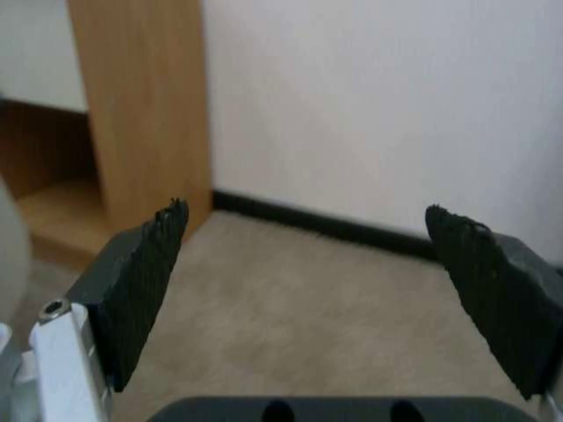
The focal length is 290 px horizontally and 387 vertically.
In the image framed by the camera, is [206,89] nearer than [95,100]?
No

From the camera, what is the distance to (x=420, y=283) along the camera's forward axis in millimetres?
638

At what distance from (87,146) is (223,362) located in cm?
68.6

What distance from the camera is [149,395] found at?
1.410 feet

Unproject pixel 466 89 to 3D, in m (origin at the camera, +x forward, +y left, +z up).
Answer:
(0.560, -0.362, 0.181)

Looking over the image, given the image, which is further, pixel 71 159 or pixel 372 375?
pixel 71 159

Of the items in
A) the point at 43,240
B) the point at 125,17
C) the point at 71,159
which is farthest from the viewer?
the point at 71,159

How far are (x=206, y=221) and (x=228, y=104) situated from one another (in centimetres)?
24.8

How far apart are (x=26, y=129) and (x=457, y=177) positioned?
1005mm

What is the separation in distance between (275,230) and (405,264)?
1.092ft

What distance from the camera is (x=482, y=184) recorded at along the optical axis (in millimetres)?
603

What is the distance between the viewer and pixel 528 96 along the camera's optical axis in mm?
530

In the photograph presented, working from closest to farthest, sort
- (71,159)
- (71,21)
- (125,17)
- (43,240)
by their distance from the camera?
(71,21) → (125,17) → (43,240) → (71,159)

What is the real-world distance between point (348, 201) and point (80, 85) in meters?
0.565

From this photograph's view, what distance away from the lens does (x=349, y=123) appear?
654 mm

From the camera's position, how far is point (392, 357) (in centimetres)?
49.4

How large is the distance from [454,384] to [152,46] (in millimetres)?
699

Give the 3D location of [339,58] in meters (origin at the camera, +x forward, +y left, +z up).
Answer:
(0.618, -0.124, 0.249)

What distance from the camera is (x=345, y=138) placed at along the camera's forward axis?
0.668 metres

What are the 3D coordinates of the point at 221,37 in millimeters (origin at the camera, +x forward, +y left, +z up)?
(689, 148, 317)

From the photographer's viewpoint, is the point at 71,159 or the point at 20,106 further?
the point at 71,159

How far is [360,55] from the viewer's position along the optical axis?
604 millimetres

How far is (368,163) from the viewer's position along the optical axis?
0.669 m
